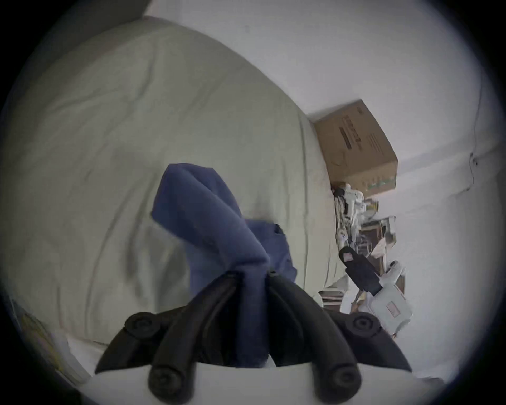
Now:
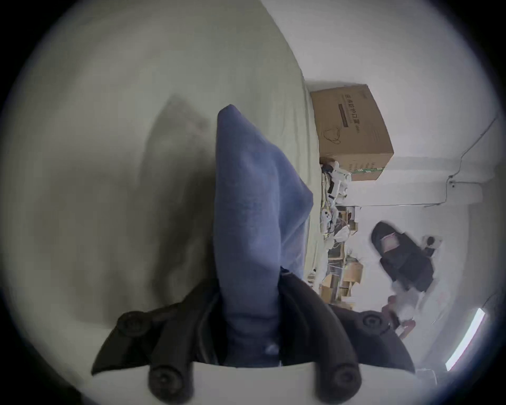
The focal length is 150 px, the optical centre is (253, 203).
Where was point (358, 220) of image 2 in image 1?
[394, 231]
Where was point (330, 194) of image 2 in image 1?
[346, 215]
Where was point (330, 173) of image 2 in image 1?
[343, 196]
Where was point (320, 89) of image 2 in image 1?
[322, 117]
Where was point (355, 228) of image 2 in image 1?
[393, 240]
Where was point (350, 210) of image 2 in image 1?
[383, 223]
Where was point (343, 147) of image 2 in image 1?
[350, 168]
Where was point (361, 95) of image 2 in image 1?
[357, 112]
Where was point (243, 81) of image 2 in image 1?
[228, 175]
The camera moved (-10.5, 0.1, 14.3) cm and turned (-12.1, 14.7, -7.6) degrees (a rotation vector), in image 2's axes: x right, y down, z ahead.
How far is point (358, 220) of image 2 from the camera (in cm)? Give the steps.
Match in image 1: (394, 231)
Lens distortion: too large to triangulate
Depth by eye ≈ 258.5 cm
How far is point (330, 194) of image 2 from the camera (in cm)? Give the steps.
Match in image 1: (346, 215)
Lens distortion: too large to triangulate
Depth by eye ≈ 83.1 cm
